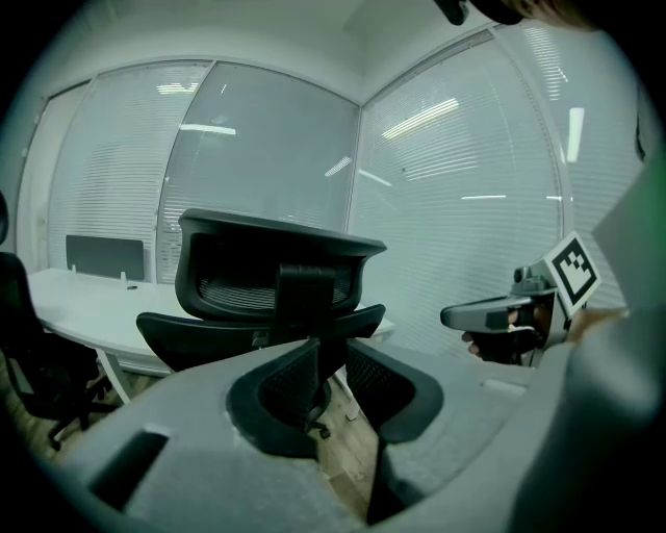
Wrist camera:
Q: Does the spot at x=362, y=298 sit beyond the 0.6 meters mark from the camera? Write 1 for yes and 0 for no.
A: 1
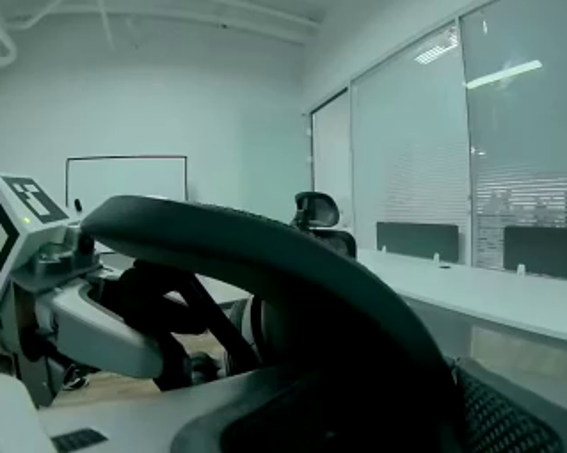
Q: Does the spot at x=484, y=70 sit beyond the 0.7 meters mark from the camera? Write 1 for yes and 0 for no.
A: 1
